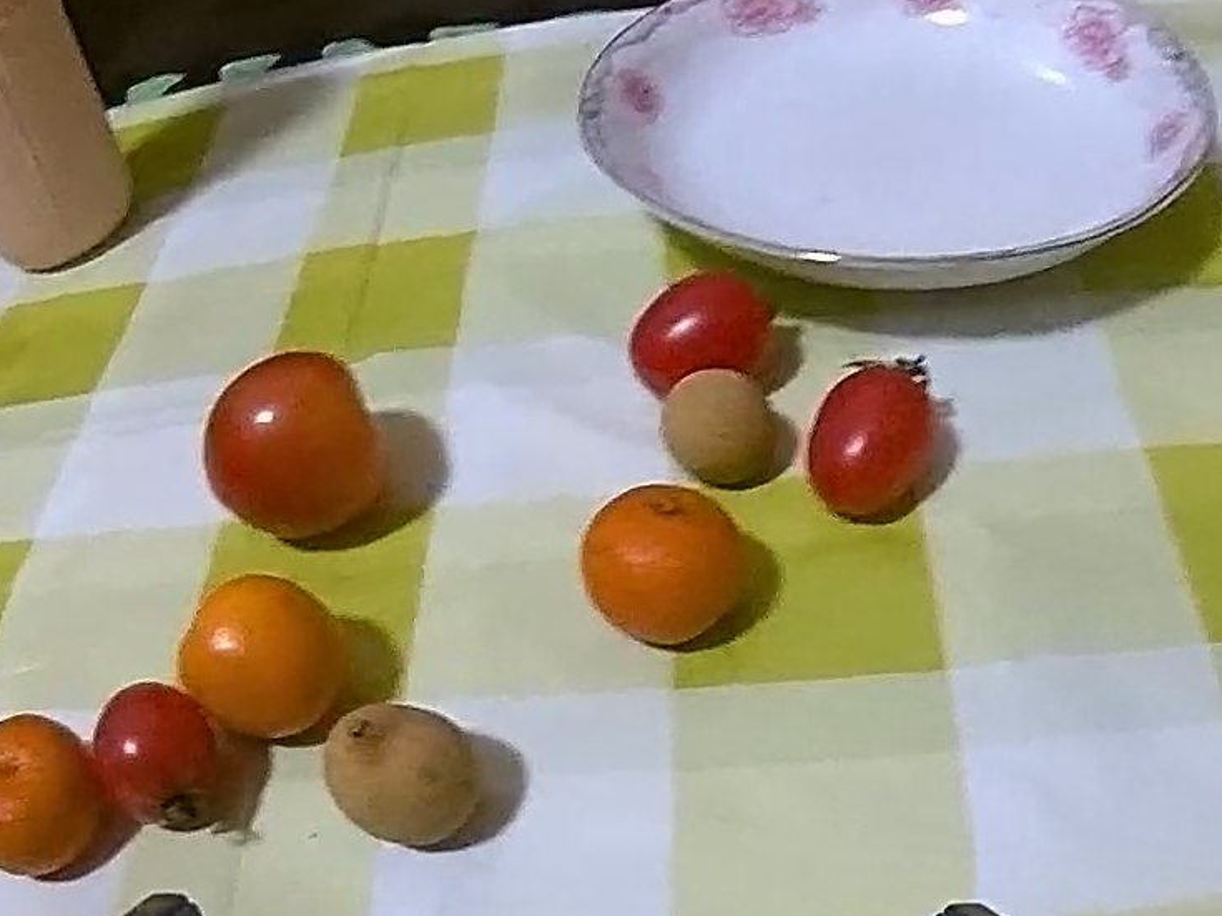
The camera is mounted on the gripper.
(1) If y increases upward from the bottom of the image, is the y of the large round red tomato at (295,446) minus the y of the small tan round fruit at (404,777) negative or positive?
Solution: Positive.
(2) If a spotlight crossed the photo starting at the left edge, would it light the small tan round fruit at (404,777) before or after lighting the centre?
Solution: Before.
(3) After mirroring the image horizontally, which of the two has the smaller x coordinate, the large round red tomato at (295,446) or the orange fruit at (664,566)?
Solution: The orange fruit.
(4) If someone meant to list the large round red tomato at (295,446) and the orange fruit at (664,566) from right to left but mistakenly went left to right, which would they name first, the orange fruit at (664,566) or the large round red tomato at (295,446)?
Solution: The large round red tomato.
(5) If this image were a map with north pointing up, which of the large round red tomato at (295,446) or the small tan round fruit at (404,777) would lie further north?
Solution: The large round red tomato.
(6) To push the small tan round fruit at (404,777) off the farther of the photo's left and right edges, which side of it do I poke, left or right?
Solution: Left.
